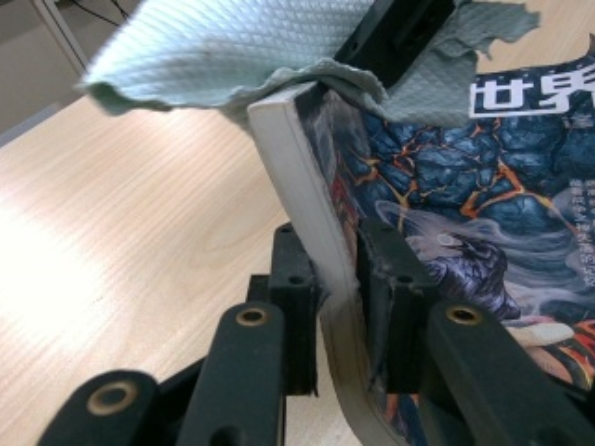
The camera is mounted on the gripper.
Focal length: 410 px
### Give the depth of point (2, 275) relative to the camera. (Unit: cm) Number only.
26.2

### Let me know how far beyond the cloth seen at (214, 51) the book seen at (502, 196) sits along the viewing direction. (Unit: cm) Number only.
8.7

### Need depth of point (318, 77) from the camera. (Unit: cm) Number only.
9.8

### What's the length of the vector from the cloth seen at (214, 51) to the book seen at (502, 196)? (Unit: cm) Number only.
15.3

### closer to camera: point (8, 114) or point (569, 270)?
point (569, 270)

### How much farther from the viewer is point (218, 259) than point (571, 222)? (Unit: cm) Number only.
5.0

